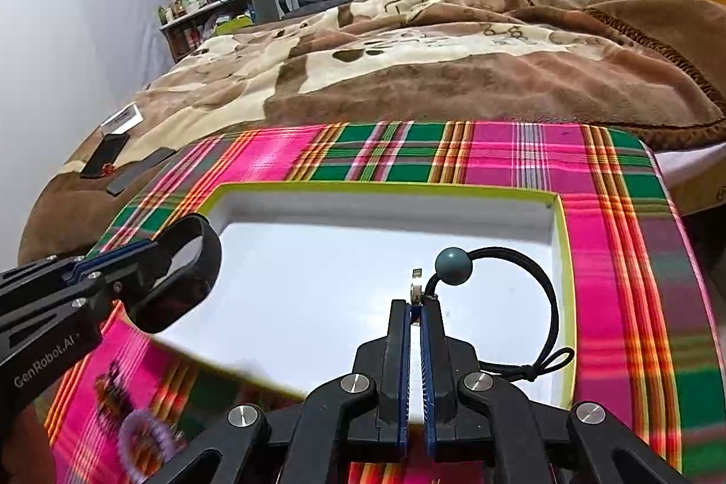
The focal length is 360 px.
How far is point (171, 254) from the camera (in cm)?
16.3
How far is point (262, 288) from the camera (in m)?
0.241
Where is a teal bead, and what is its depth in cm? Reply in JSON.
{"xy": [454, 265], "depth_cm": 12.4}
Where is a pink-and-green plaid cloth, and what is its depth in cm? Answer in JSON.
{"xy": [649, 360], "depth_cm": 16.1}
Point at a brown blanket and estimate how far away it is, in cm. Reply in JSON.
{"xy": [444, 43], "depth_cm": 75.2}
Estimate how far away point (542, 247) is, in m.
0.233
